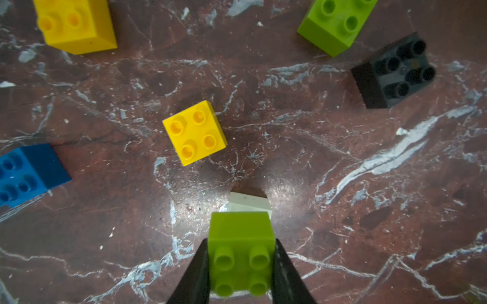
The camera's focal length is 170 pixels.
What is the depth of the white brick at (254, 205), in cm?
13.0
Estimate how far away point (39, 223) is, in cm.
14.6
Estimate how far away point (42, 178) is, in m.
0.121
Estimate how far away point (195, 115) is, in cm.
11.0
